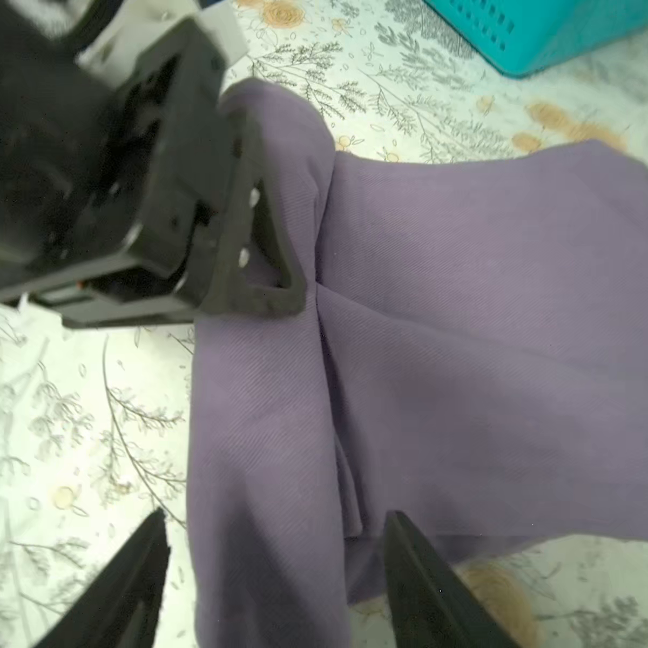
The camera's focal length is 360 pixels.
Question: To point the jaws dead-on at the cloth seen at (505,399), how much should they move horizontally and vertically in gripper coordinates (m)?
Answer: Shift 0.110 m right and 0.021 m down.

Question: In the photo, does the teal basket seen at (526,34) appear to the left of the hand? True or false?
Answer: false

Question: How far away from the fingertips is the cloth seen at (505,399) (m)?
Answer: approx 0.137 m

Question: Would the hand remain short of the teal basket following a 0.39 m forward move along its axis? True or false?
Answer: false

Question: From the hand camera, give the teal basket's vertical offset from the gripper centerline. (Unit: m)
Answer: I'd say 0.147 m up.

